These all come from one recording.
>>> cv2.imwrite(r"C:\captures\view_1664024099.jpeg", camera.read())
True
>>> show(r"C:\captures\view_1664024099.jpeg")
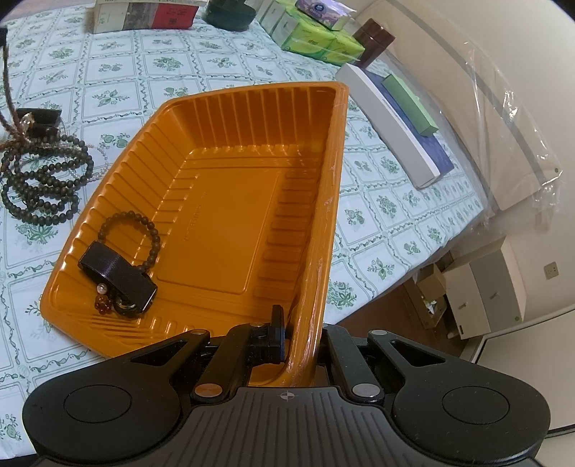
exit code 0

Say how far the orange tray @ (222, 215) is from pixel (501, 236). I get 149.9 cm.
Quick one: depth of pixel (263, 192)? That's 23.7 cm.
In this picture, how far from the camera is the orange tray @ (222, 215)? About 22.9 cm.
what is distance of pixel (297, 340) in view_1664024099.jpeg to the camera It's 9.8 cm away.
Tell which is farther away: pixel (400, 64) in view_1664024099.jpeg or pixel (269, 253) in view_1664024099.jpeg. The more distant is pixel (400, 64) in view_1664024099.jpeg.
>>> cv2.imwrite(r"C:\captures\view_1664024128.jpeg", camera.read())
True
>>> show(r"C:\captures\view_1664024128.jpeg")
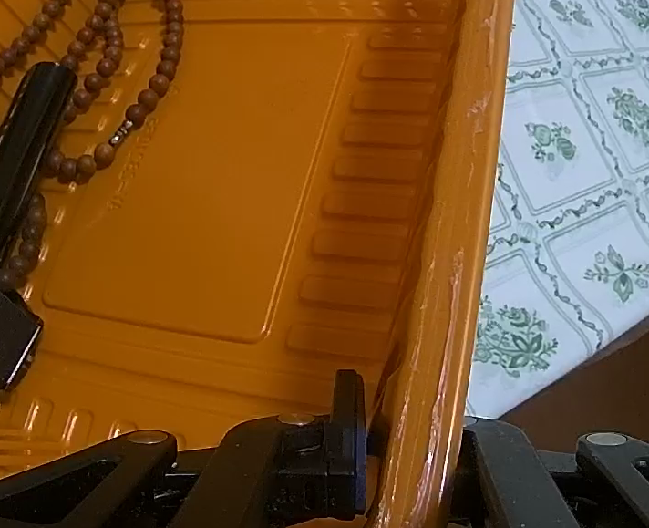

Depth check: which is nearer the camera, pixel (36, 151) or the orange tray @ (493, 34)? The orange tray @ (493, 34) is closest.
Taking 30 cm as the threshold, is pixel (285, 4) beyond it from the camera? no
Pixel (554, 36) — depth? Maybe 41.2 cm.
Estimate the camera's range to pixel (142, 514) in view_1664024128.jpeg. About 7.3 cm from the camera.
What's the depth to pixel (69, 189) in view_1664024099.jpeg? I'd estimate 19.4 cm.
